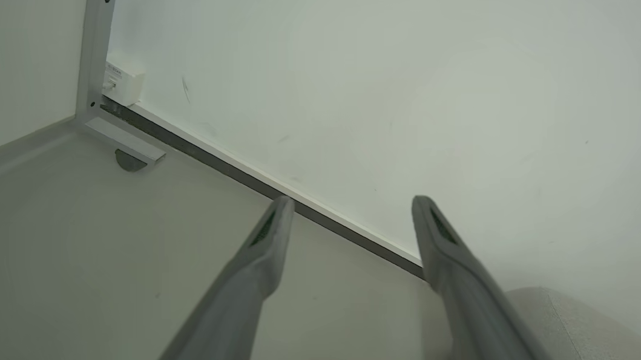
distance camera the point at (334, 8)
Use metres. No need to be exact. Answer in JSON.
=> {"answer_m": 0.59}
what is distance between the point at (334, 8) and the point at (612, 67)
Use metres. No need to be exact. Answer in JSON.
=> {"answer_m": 0.59}
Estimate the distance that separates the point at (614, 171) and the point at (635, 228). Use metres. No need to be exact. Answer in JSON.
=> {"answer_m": 0.22}
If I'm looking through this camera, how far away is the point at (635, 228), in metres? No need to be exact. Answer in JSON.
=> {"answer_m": 0.70}
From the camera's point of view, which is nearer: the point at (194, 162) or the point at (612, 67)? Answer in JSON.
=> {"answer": "point at (612, 67)"}
